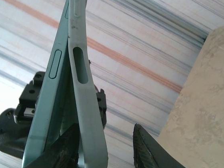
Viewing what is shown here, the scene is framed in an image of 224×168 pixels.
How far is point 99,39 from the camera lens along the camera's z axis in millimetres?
692

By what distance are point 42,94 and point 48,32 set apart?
0.676 metres

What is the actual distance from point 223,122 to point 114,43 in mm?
484

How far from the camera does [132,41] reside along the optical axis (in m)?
0.706

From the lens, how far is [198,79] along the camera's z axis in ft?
1.954

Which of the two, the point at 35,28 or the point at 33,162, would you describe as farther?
the point at 35,28

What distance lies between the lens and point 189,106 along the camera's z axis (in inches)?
22.59

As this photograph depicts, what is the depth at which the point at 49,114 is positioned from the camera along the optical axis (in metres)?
0.080

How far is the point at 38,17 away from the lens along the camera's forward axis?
664 mm

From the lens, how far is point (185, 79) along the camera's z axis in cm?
74.1

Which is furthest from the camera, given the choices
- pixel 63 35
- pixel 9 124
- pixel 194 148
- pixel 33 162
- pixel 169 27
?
pixel 169 27

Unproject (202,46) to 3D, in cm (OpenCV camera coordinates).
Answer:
(38.5, -15.7, 67.5)

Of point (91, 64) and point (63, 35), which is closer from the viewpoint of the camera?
point (63, 35)

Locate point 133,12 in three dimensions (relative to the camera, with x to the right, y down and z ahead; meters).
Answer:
(0.096, -0.321, 0.700)

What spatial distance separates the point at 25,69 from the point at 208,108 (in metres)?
0.703

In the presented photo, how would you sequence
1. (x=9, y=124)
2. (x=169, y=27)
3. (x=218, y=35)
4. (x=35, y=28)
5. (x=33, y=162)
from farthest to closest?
(x=169, y=27) → (x=35, y=28) → (x=218, y=35) → (x=9, y=124) → (x=33, y=162)

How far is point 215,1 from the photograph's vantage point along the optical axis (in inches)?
20.51

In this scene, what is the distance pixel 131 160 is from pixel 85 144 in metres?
0.742

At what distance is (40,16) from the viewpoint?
2.182 feet

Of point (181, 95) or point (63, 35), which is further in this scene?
point (181, 95)

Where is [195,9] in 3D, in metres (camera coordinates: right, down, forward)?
(0.314, -0.283, 0.593)

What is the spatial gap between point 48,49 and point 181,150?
633 mm

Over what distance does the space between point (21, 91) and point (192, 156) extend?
677mm
